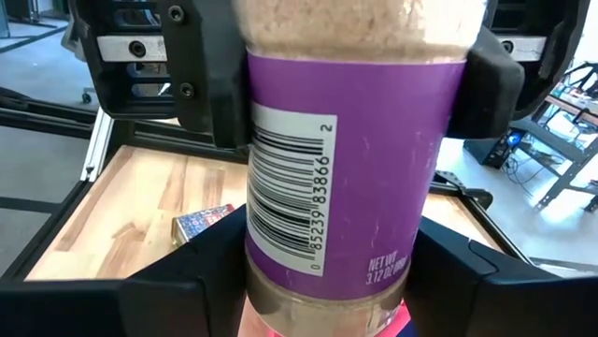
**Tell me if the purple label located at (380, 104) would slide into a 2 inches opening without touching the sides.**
yes

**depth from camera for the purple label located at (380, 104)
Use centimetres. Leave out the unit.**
4.7

